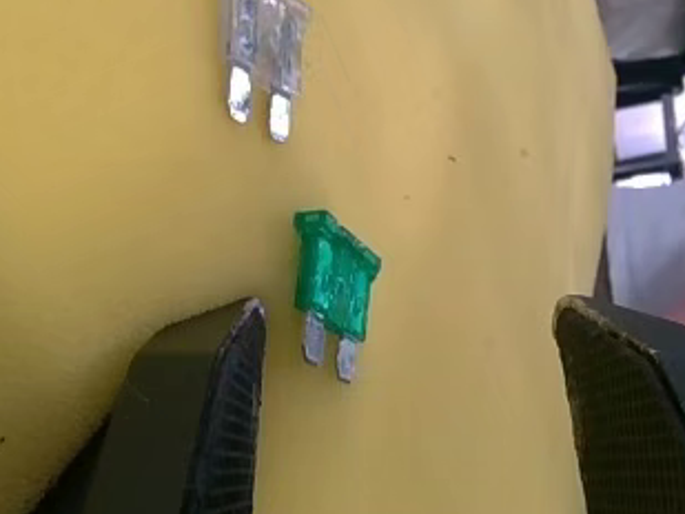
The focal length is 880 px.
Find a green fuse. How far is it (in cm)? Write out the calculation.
Position in the image: (340, 269)
Endpoints: (336, 219), (340, 376)
Size in pixels = √((340 - 336)² + (376 - 219)²) = 157 px
Physical size ≈ 2.2 cm
Depth = focal length · physical size / size in pixels = 880 · 2.2 / 157 = 12.3 cm
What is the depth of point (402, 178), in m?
0.164
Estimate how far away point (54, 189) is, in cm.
8.1
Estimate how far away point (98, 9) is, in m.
0.092
